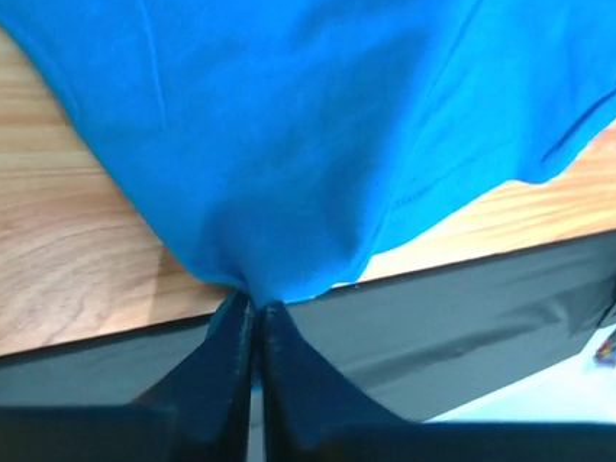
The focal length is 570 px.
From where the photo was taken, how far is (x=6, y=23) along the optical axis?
9.1cm

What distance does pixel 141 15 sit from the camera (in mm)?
106

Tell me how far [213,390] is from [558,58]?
167 millimetres

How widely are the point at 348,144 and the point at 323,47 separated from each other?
0.093 feet

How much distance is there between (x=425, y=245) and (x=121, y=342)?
0.385 feet

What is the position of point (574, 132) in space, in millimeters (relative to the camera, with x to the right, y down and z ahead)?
(98, -36, 215)

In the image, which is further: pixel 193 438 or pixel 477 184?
pixel 477 184

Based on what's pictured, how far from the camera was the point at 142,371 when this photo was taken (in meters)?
0.17

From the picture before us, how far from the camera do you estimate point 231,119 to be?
13.2 centimetres

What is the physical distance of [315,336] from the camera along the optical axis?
20.9cm

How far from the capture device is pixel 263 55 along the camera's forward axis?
0.419 ft

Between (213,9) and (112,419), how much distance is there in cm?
10.0

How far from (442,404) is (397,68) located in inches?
9.44

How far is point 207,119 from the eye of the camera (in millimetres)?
129

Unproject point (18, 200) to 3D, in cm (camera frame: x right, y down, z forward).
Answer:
(-6.0, -0.6, 11.2)

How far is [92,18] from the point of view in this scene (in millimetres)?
100

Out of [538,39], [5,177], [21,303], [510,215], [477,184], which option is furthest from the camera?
[510,215]

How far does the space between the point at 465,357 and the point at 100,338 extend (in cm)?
21.4

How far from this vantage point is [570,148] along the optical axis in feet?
0.72

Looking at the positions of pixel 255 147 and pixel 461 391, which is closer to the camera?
pixel 255 147

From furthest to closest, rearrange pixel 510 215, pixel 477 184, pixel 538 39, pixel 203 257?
pixel 510 215 → pixel 477 184 → pixel 538 39 → pixel 203 257

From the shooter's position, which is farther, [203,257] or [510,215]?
[510,215]

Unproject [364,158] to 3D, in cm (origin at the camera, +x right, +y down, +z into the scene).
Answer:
(1.5, -2.0, 15.7)
